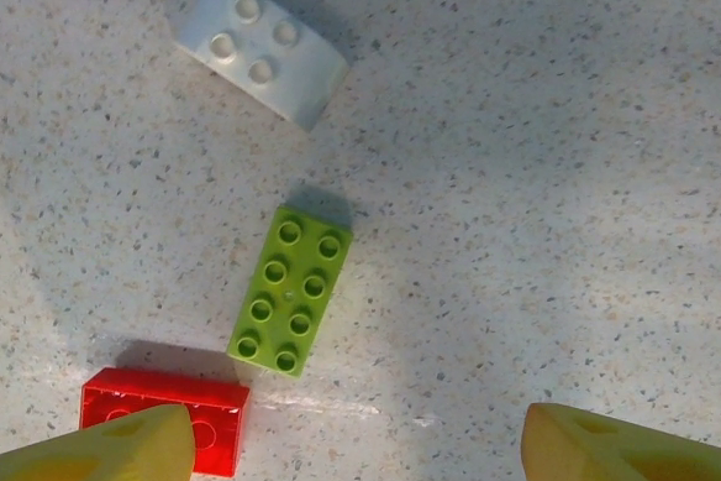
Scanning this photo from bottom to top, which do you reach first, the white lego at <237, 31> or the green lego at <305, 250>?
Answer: the green lego
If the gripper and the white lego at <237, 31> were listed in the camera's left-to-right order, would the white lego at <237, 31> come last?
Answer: no
